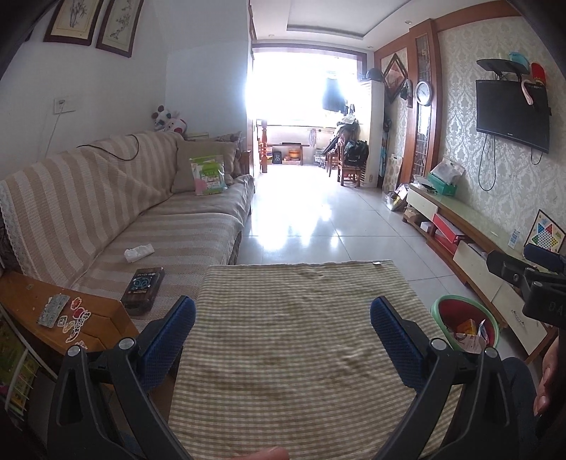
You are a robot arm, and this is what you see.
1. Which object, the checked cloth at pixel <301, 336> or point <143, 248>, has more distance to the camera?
point <143, 248>
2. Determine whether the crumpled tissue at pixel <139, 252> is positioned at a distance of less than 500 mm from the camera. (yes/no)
No
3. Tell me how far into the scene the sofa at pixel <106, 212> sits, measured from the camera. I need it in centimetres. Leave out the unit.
72
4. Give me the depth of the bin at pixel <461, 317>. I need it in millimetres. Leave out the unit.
474
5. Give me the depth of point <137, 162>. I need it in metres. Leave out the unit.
0.94
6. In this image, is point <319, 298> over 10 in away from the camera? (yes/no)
Yes
